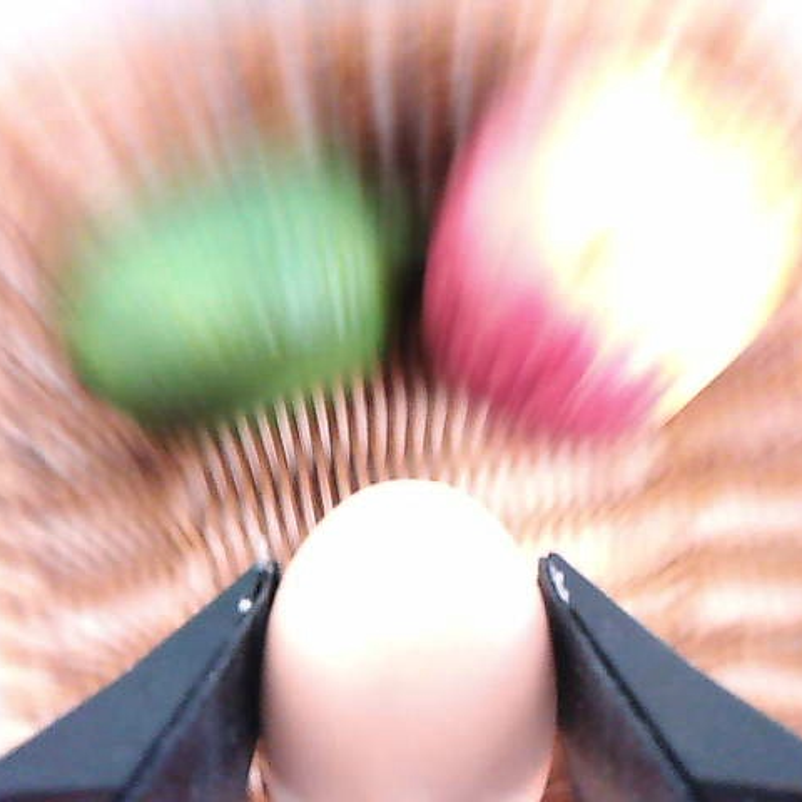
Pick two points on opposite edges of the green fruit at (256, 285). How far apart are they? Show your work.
True span ≈ 8.0 cm
Endpoints: (71, 352), (385, 239)
Span in pixels = √((385 − 71)² + (352 − 239)²) = 334 px
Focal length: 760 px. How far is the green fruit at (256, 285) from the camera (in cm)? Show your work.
Distance from the camera = focal length × true span ÷ span in pixels = 760 × 8.0 ÷ 334 = 18.2 cm
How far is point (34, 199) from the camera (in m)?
0.18
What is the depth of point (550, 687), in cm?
10.6
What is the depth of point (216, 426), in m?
0.19
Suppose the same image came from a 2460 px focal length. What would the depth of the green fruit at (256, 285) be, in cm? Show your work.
Distance from the camera = focal length × true span ÷ span in pixels = 2460 × 8.0 ÷ 334 = 58.9 cm
